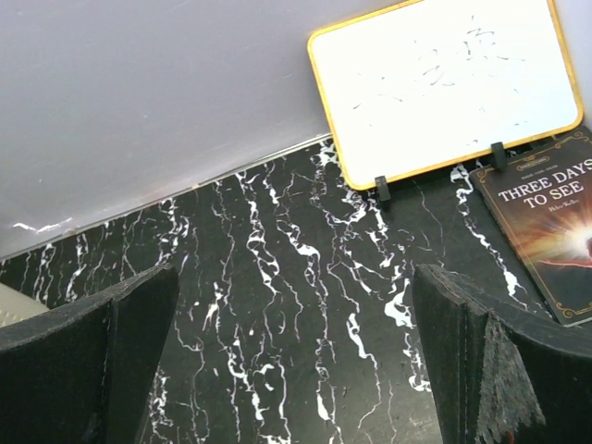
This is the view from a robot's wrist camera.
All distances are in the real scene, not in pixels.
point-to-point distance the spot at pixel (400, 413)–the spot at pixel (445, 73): 16 inches
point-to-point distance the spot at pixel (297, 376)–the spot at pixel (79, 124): 17 inches
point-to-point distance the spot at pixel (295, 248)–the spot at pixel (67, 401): 17 inches
